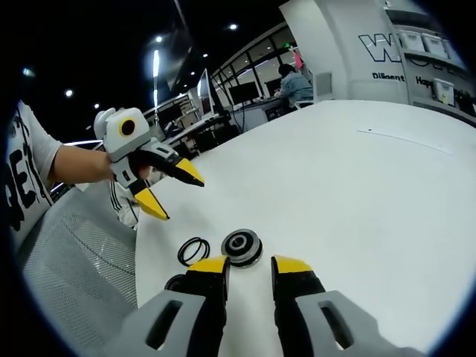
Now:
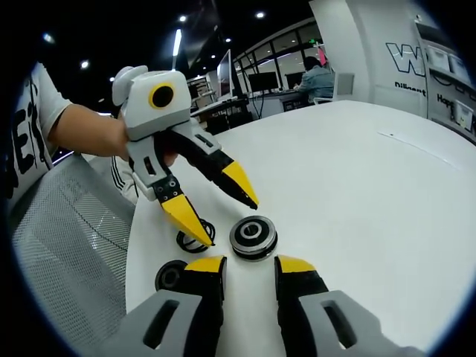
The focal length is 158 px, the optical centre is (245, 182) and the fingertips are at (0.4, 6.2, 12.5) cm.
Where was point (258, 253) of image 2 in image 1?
[246, 261]
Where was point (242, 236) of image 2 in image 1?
[230, 247]
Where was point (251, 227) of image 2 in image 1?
[237, 240]
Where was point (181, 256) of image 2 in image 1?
[184, 270]
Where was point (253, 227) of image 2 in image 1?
[239, 239]
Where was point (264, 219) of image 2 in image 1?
[248, 231]
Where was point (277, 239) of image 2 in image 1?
[261, 247]
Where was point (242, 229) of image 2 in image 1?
[230, 242]
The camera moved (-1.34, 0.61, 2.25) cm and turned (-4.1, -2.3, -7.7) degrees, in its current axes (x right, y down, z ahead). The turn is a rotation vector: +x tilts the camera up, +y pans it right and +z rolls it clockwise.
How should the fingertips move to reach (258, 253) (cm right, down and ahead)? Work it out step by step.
In image 1: (246, 261)
Lens distortion: too large to triangulate
Depth by eye ≈ 12.1 cm
Right of the camera ≈ 1.0 cm
Down from the camera ≈ 5.9 cm
Offset = (right, down, depth) - fingertips = (1.0, 5.9, 12.1) - (0.4, 6.2, 12.5) = (0.6, -0.3, -0.4) cm
Between the fingers? yes
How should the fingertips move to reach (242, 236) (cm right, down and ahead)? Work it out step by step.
In image 1: (230, 247)
Lens distortion: too large to triangulate
Depth by eye ≈ 13.3 cm
Right of the camera ≈ -0.3 cm
Down from the camera ≈ 4.7 cm
Offset = (right, down, depth) - fingertips = (-0.3, 4.7, 13.3) - (0.4, 6.2, 12.5) = (-0.7, -1.5, 0.8) cm
Between the fingers? maybe
